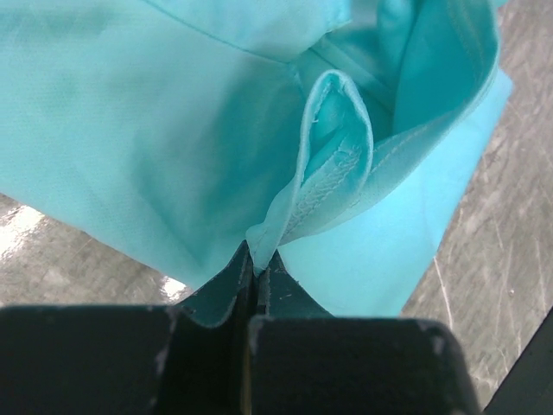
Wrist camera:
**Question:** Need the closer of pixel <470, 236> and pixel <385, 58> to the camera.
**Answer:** Pixel <385, 58> sits closer.

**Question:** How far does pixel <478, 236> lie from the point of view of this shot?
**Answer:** 290 mm.

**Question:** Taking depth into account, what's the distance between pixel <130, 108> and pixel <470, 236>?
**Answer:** Approximately 276 mm.

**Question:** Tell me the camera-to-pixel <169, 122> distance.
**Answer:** Roughly 168 mm.

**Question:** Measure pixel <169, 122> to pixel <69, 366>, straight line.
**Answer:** Roughly 153 mm.

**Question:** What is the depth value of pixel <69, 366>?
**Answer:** That's 30 mm.

